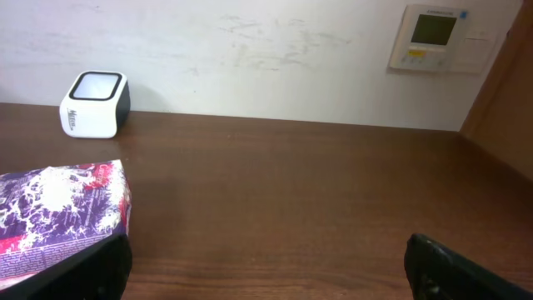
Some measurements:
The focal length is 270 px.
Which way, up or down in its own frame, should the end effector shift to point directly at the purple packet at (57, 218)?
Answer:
down
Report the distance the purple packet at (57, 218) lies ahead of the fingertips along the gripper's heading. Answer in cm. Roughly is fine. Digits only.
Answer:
12
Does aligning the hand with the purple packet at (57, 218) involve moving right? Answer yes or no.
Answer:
No
